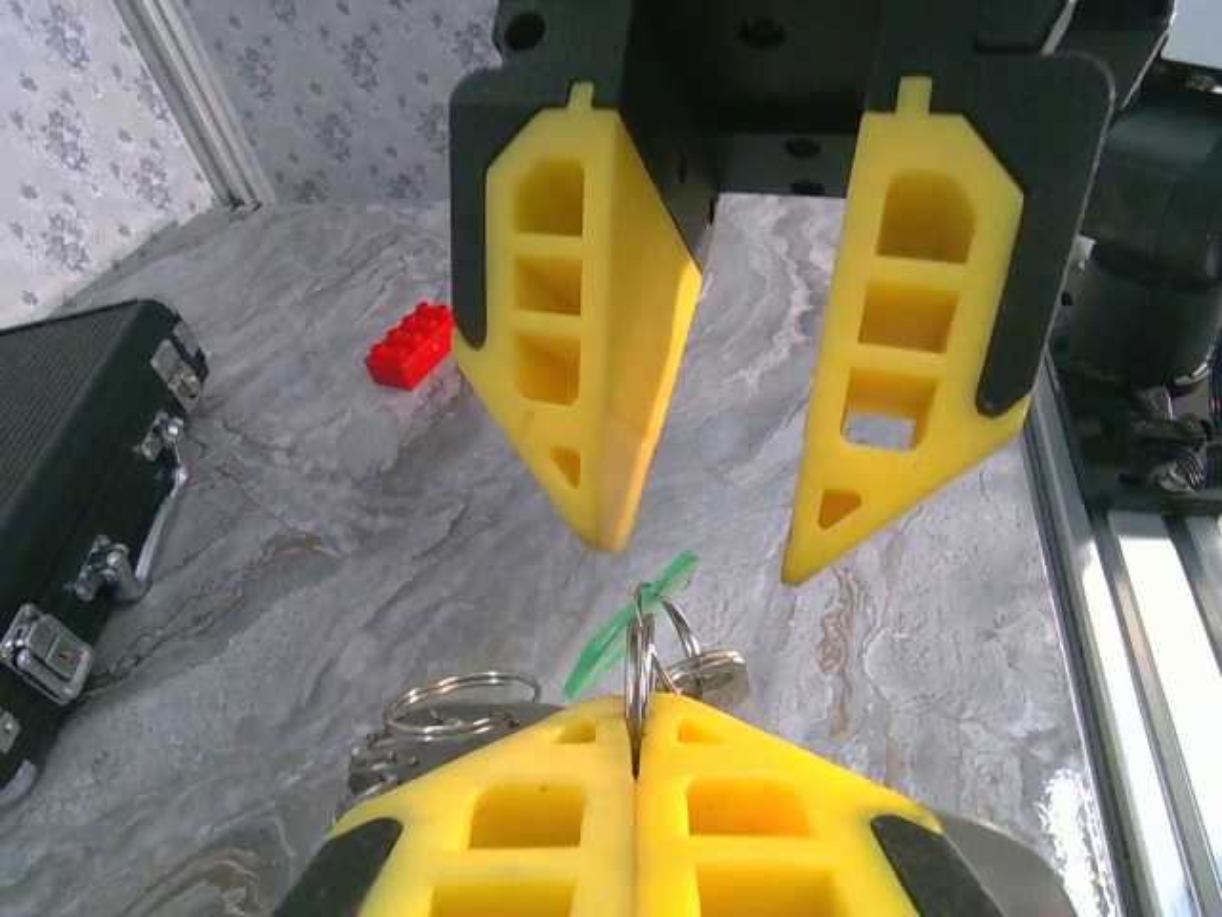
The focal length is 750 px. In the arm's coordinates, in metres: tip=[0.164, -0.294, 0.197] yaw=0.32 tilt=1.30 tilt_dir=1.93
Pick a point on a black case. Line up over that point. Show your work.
Black case: pixel (100, 386)
Spot straight below the gripper: below the picture
Gap right in the picture: about -0.296 m
Gap up in the picture: about 0.269 m
Picture right, in the arm's axes = (cos(yaw), sin(yaw)) = (cos(0.32), sin(0.32)) = (0.949, 0.315)
Picture up, in the arm's axes = (-sin(yaw), cos(yaw)) = (-0.315, 0.949)
Move = gap right * picture right + gap up * picture up = -0.296 * (0.949, 0.315) + 0.269 * (-0.315, 0.949) = (-0.366, 0.162) m
New position = tip + move = (0.164, -0.294) + (-0.366, 0.162) = (-0.202, -0.132) m
Distance to move = sqrt((-0.366)^2 + 0.162^2) = 0.400 m
Lined up already (within 0.02 m)? 0.400 >= 0.02, so no
